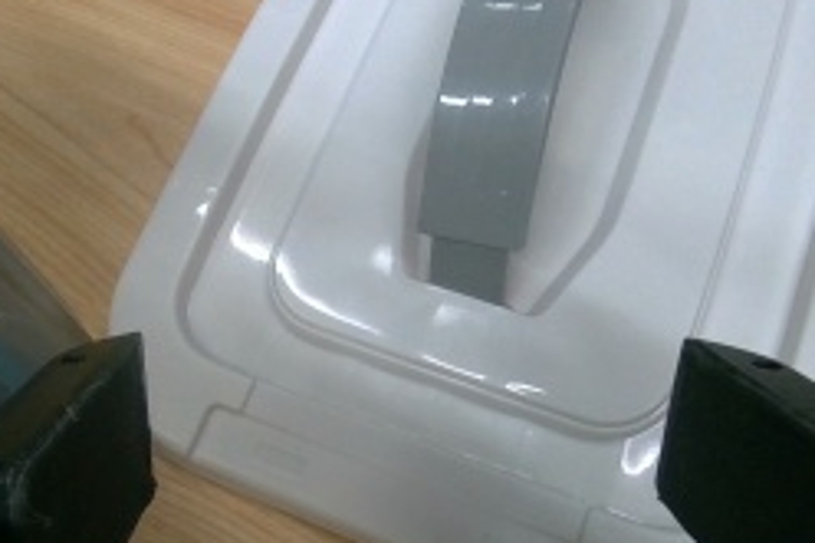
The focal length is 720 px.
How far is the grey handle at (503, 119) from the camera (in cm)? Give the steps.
Physical size ≈ 2.4 cm
Edges: (435, 102), (547, 130)
Size in the image = √((547 − 435)² + (130 − 102)²) = 115 px
Depth = focal length × physical size / size in the image = 720 × 2.4 / 115 = 15.0 cm
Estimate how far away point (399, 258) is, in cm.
17.4
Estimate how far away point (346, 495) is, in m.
0.158
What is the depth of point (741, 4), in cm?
18.7
